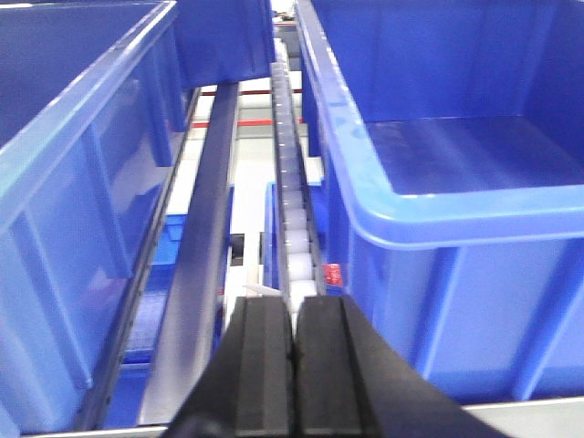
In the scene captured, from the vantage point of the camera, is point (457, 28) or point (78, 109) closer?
point (78, 109)

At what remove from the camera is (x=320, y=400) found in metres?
0.076

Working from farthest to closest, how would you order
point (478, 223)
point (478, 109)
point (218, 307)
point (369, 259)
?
point (478, 109), point (218, 307), point (369, 259), point (478, 223)

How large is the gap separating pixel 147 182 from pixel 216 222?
79mm

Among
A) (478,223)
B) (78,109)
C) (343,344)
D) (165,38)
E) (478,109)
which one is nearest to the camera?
(343,344)

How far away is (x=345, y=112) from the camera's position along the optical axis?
9.98 inches

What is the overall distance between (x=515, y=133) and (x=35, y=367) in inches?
22.85

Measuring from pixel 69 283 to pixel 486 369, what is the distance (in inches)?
9.80

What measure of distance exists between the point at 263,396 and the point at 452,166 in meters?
0.497

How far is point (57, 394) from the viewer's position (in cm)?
26.0

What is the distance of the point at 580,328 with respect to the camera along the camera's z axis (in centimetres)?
24.4

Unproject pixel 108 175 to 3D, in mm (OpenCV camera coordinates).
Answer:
(-133, -20, 328)

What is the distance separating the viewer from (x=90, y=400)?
0.287 meters

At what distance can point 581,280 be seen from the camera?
0.693ft

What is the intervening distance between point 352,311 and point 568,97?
56.7cm

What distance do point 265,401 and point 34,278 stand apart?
0.662 ft

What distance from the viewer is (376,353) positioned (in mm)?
85

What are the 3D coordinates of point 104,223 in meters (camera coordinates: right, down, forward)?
(-0.133, 0.014, 0.320)

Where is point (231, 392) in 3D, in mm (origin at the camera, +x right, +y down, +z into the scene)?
(-10, 32, 76)

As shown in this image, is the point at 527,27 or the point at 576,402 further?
the point at 527,27

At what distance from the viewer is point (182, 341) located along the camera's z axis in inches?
12.48

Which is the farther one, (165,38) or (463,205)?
(165,38)

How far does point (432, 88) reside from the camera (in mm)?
601
